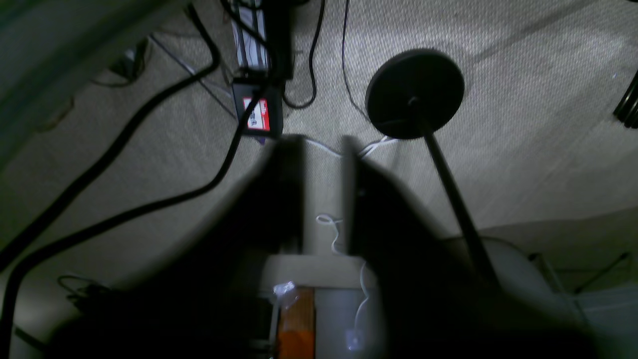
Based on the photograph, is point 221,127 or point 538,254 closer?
point 221,127

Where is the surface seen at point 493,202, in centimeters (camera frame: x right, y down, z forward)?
(53.0, 6.9, 83.1)

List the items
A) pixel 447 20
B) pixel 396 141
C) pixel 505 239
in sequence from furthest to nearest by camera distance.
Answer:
1. pixel 505 239
2. pixel 396 141
3. pixel 447 20

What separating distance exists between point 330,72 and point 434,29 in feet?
0.691

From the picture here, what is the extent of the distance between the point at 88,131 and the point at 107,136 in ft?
0.144

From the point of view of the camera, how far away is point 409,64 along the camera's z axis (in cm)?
55.2

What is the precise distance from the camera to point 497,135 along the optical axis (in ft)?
2.186

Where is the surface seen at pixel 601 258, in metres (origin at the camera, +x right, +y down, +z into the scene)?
(1.084, 0.302, 1.032)

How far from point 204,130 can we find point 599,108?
36.31 inches

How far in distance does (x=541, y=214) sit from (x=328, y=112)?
77.1cm

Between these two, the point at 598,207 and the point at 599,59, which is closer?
the point at 599,59

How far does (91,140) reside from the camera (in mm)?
697

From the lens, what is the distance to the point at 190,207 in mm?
869

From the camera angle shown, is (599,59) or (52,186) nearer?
(599,59)

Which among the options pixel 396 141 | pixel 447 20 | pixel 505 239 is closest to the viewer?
pixel 447 20

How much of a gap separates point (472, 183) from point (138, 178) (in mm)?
958

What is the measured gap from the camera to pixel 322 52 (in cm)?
54.7

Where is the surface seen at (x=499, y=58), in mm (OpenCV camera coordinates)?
(360, -243, 541)

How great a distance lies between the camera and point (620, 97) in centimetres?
59.0

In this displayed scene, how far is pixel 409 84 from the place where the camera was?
0.581m

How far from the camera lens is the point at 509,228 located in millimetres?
914

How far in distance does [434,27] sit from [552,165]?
52.5 cm

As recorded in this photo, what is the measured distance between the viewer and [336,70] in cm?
56.9
